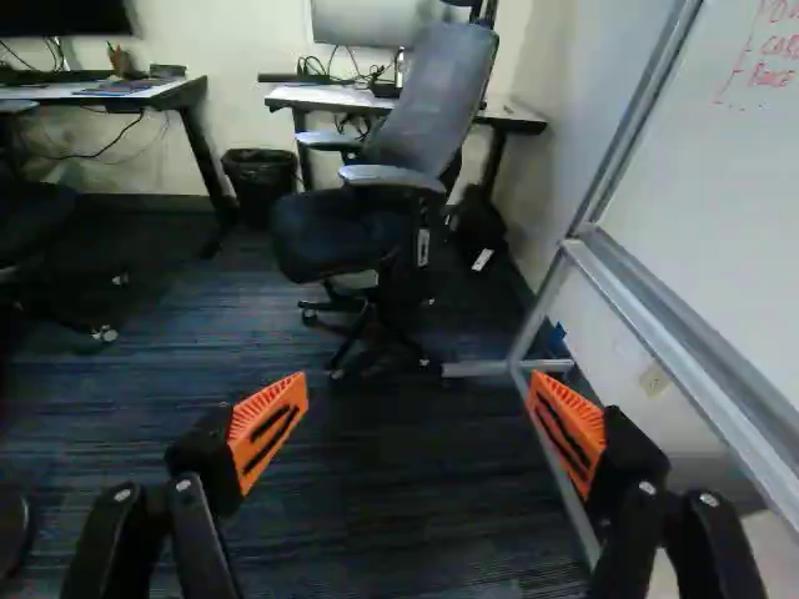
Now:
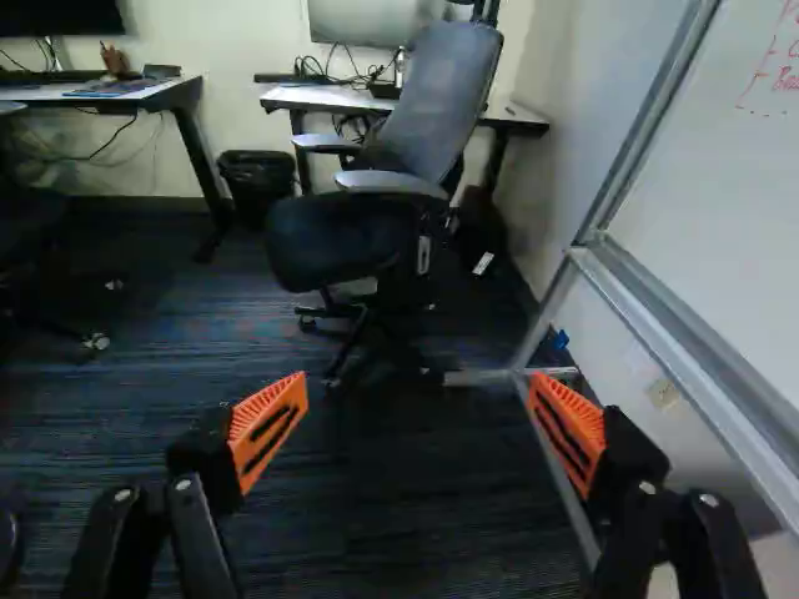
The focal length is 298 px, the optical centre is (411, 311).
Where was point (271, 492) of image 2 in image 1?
[275, 477]
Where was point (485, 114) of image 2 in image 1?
[483, 112]
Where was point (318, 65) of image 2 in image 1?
[321, 65]
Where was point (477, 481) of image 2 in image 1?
[475, 468]
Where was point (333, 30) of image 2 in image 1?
[335, 31]
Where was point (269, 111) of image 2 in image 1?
[272, 110]
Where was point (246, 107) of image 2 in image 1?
[250, 106]
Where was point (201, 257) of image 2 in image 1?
[205, 253]
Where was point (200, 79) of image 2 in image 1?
[205, 78]
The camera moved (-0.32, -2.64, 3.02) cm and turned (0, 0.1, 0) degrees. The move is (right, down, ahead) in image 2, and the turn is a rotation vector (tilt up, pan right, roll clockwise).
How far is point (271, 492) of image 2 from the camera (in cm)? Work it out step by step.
Same point in image 1: (275, 477)
Lens distortion: small
Corrected for the turn = (275, 477) rotated by (0, -0.1, 0) degrees = (274, 477)
Disparity in y = 477 − 492 = -15 px
Pixels from centre = 477 − 311 = 166 px
Depth = (focal length × move down − pixels from centre × move ahead) ÷ disparity = (298 × (-2.64) − 166 × 3.02) ÷ (-15) = (-786.72 − 501.32) ÷ (-15) = -1288.04 ÷ (-15) = 85.9 cm
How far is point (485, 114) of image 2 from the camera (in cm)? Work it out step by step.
Same point in image 1: (483, 112)
Lens distortion: small
Corrected for the turn = (483, 112) rotated by (0, -0.1, 0) degrees = (482, 112)
Disparity in x = 482 − 485 = -3 px, too small to triangulate
Depth ≈ 135.4 cm
